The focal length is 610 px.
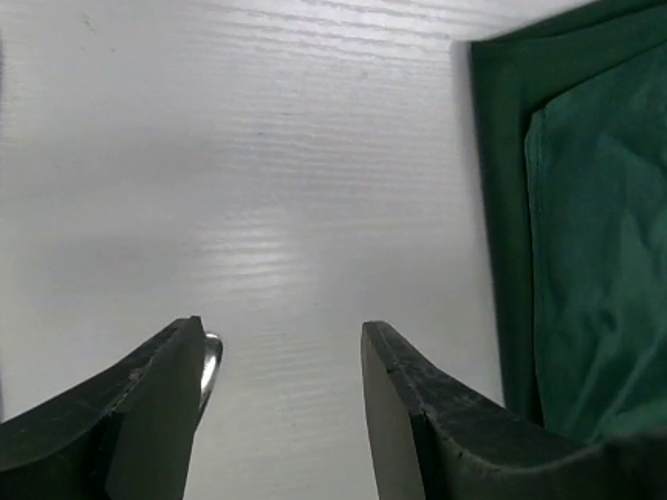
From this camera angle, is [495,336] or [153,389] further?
[495,336]

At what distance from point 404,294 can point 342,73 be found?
0.092 m

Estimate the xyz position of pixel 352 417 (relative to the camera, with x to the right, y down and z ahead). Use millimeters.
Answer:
(8, 72, 260)

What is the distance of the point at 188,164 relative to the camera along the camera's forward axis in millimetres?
201

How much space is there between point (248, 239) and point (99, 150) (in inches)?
2.30

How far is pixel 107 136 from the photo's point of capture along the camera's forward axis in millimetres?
188

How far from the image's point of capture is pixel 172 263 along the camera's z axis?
0.686ft

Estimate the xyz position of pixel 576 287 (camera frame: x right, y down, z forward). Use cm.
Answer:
(11.0, 1.7, 28.0)

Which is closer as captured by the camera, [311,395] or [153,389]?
[153,389]

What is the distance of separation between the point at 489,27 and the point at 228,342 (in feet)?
0.499

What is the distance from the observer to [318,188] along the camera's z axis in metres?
0.221

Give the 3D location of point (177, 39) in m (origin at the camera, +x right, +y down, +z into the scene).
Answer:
(-0.049, -0.065, 0.188)

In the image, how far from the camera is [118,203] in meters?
0.196

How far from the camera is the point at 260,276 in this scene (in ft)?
0.732

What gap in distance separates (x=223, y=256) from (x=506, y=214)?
118 mm

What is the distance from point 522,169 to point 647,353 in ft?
0.447

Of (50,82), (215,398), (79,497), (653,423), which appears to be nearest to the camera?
(79,497)

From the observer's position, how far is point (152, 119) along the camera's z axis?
19.2 cm

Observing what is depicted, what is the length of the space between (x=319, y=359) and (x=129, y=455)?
15.9 centimetres

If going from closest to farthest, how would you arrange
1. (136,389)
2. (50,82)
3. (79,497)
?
1. (79,497)
2. (136,389)
3. (50,82)

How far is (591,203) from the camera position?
269 mm

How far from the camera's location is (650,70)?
25.9 centimetres

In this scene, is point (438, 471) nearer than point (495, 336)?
Yes
